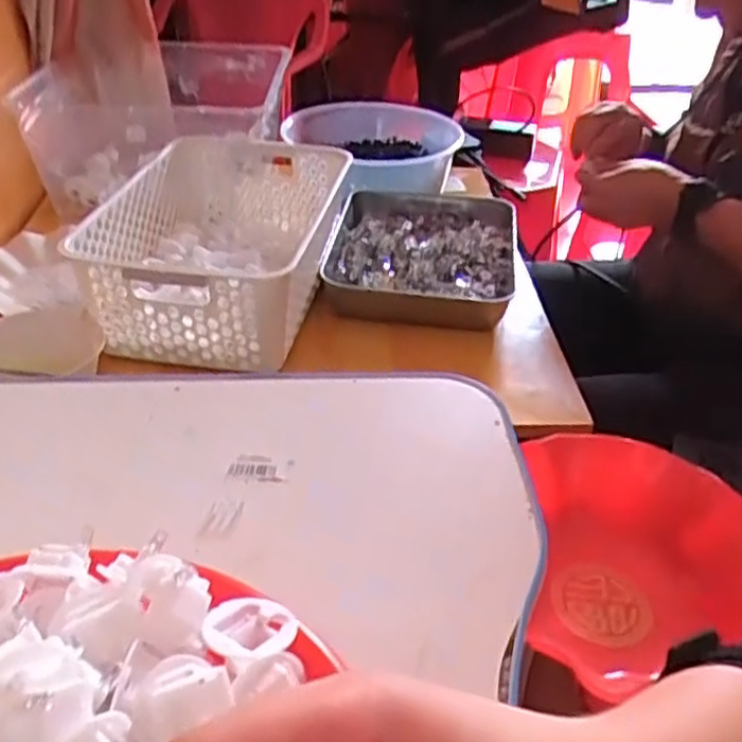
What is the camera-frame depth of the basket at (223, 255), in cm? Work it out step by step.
Edge pixels: (60, 250), (324, 250)
Actual size across the line of sight ≈ 27.3 cm
Size in pixels = 324 - 60 = 264 px
Focal length ≈ 780 px
Depth = focal length * actual size / size in pixels = 780 * 27.3 / 264 = 80.7 cm
